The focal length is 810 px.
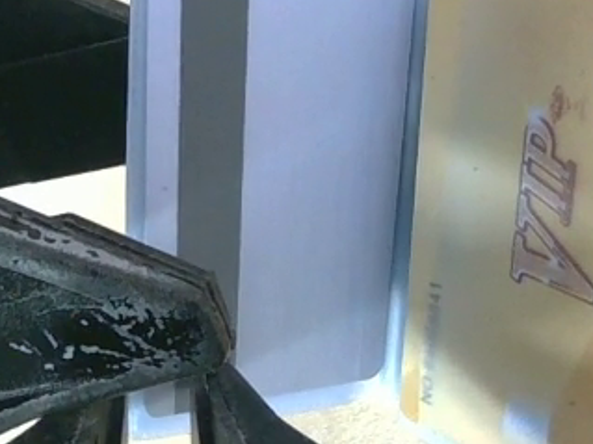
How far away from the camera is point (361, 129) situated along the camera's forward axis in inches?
5.97

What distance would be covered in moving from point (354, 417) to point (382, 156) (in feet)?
0.231

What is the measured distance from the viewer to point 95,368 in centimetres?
10.7

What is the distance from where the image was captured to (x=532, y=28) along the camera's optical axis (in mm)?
136

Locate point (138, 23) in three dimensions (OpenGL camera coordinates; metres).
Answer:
(-0.025, 0.031, -0.124)

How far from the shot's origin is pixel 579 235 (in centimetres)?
13.4

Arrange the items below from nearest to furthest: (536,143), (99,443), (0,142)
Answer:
(99,443) → (536,143) → (0,142)

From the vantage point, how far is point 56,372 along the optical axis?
107 millimetres

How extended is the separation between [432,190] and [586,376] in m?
0.041

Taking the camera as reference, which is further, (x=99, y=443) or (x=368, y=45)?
(x=368, y=45)

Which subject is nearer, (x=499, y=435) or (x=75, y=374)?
(x=75, y=374)

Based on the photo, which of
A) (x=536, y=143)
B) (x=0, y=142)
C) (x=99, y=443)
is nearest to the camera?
(x=99, y=443)

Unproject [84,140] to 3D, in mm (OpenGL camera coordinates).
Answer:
(-44, 17, -160)

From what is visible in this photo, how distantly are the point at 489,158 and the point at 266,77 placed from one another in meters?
0.041

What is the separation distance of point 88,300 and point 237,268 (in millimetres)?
46

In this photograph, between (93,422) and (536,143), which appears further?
(536,143)

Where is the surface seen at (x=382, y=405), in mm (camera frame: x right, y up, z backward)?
(18, -42, -190)

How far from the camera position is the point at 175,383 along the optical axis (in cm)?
13.0

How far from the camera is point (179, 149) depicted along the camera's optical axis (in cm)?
13.2

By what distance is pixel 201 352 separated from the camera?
0.359ft

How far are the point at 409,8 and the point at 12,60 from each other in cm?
7.6

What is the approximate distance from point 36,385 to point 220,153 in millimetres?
50

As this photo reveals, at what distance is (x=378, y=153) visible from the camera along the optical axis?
0.156 metres
